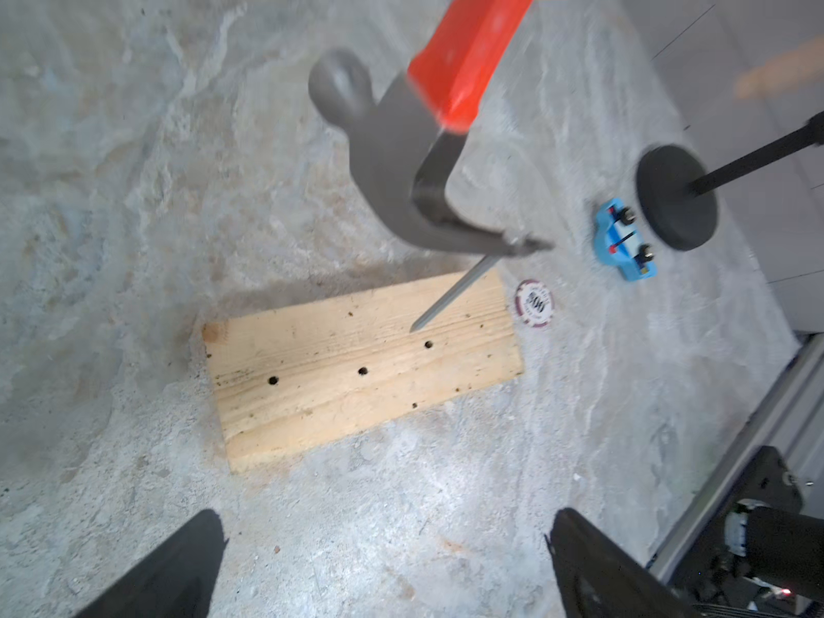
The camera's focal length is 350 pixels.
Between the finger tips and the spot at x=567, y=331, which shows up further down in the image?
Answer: the finger tips
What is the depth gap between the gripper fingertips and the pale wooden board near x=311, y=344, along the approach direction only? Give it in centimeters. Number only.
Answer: 11.0
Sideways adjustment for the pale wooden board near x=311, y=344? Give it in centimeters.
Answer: left 4.4
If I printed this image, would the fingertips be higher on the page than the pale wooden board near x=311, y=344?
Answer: no
